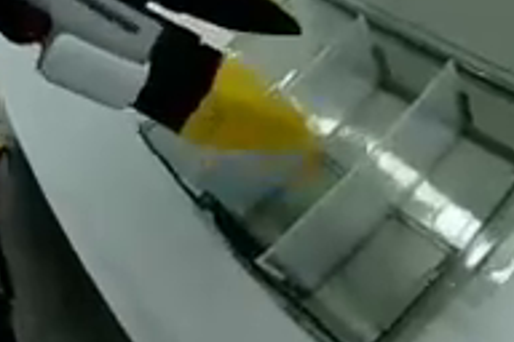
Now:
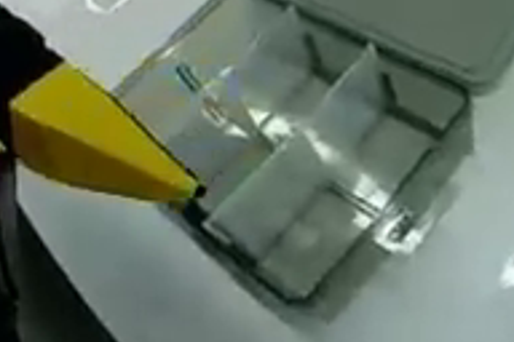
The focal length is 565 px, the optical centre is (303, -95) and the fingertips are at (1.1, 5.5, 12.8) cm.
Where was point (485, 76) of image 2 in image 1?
out of view
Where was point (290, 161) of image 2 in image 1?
[355, 187]
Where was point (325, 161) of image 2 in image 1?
[393, 187]
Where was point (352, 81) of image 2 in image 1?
[428, 101]
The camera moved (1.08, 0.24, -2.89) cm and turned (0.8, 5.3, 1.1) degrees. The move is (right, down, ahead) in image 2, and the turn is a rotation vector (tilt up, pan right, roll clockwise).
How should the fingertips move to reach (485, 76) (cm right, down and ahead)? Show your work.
Match in image 1: out of view, so can't triangulate
Depth by eye ≈ 23.1 cm
Right of the camera ≈ 8.0 cm
Down from the camera ≈ 7.5 cm
Offset = (right, down, depth) − fingertips = (8.0, 7.5, 23.1) − (1.1, 5.5, 12.8) = (6.9, 2.0, 10.3) cm
Between the fingers? no
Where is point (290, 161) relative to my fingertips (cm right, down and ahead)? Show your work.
Match in image 1: (355, 187)
Lens distortion: too large to triangulate
Depth by eye ≈ 22.8 cm
Right of the camera ≈ -0.6 cm
Down from the camera ≈ 11.2 cm
Offset = (right, down, depth) − fingertips = (-0.6, 11.2, 22.8) − (1.1, 5.5, 12.8) = (-1.7, 5.7, 10.0) cm
Between the fingers? no
